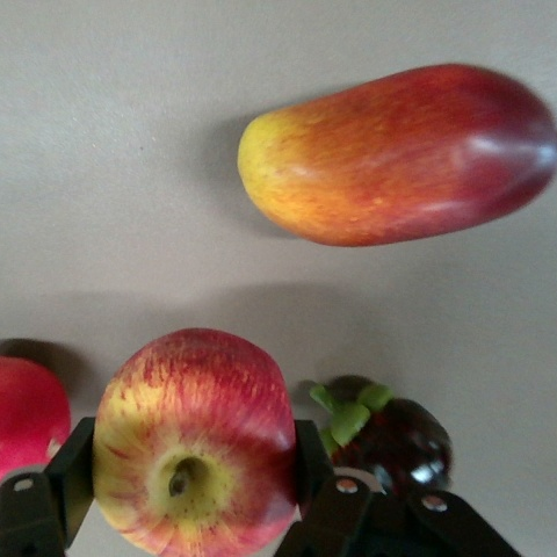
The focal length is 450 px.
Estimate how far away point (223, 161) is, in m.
0.212
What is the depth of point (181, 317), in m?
0.236
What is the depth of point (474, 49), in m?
0.194
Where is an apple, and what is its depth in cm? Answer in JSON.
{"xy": [194, 441], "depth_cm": 13.3}
